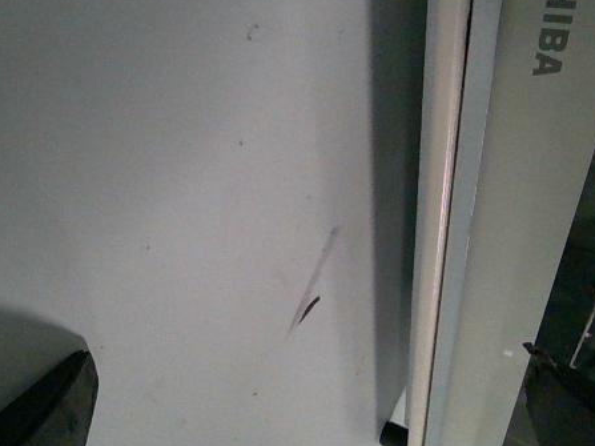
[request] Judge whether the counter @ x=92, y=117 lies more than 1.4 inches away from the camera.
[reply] Yes
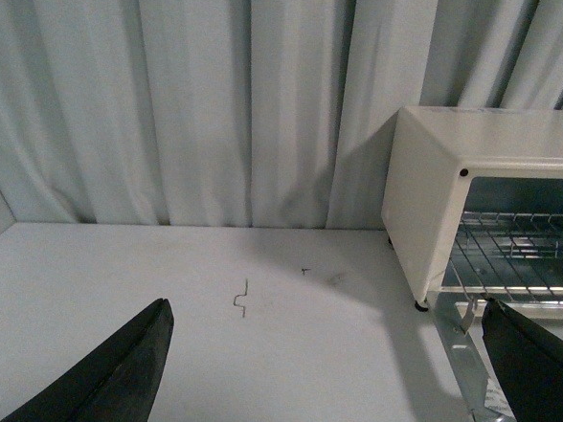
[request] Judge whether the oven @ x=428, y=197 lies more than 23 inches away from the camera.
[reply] No
